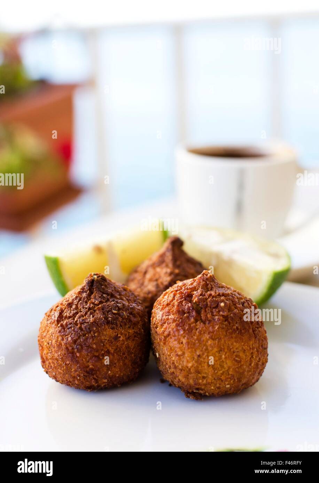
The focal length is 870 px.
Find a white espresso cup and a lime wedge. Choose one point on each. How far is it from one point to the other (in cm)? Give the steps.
White espresso cup: at (236, 186), depth ≈ 47.4 cm
Lime wedge: at (103, 257), depth ≈ 41.1 cm
Offset in the image plane ≈ 7.8 cm
Depth offset = 47.4 − 41.1 = 6.3 cm
Distance = √(offset in the image plane² + depth offset²) = √(7.8² + 6.3²) = 10.0 cm
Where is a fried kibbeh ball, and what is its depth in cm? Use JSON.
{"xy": [207, 338], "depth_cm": 33.0}
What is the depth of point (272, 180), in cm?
47.5
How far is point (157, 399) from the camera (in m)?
0.337
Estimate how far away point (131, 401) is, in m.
0.335
